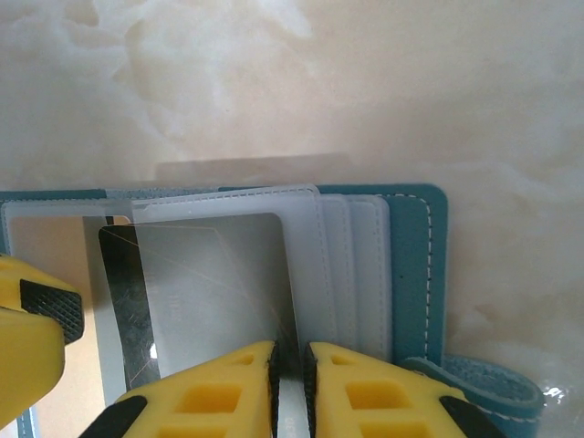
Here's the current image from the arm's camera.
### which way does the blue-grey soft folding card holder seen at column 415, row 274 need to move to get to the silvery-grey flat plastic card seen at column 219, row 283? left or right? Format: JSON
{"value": "left"}

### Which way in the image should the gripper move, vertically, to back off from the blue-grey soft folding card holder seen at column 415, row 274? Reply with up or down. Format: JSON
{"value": "down"}

